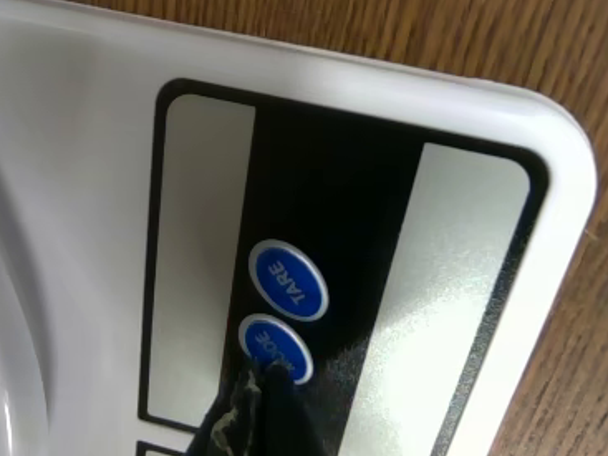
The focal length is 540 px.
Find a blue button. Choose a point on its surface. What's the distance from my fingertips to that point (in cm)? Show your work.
Where the fingertips would meet: pixel (265, 393), depth ≈ 9.5 cm
Blue button: pixel (272, 344), depth ≈ 9.1 cm
Forward = object depth − fingertip depth = 9.1 − 9.5 = -0.4 cm
Right of the fingertips ≈ 0.1 cm
Down from the fingertips ≈ -1.0 cm
Total distance = √(forward² + right² + down²) = √((-0.4)² + 0.1² + (-1.0)²) = 1.1 cm
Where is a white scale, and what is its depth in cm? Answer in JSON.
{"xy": [25, 166], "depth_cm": 9.3}
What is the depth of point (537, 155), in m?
0.069
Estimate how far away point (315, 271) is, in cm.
8.3
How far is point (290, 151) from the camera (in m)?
0.077
